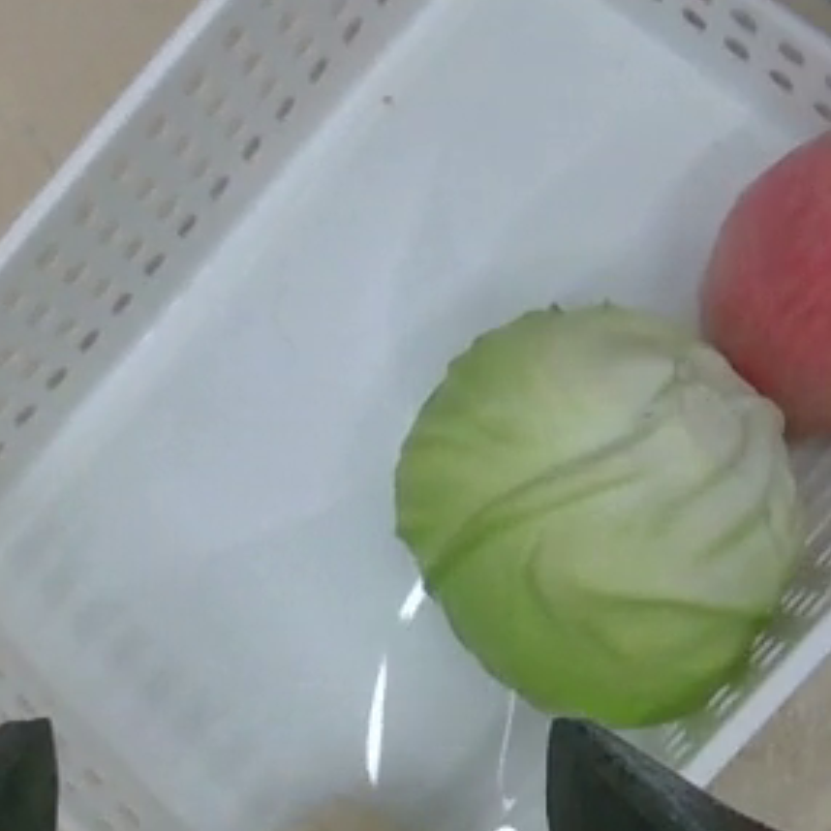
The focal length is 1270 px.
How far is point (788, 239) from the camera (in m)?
0.290
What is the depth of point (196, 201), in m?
0.358
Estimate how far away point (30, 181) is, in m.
0.414
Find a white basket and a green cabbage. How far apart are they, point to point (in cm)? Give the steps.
White basket: at (457, 114), depth ≈ 37.9 cm
Green cabbage: at (594, 480), depth ≈ 26.7 cm
Offset across the image ≈ 10.7 cm
Depth offset = 37.9 - 26.7 = 11.2 cm
Distance = √(offset across the image² + depth offset²) = √(10.7² + 11.2²) = 15.5 cm
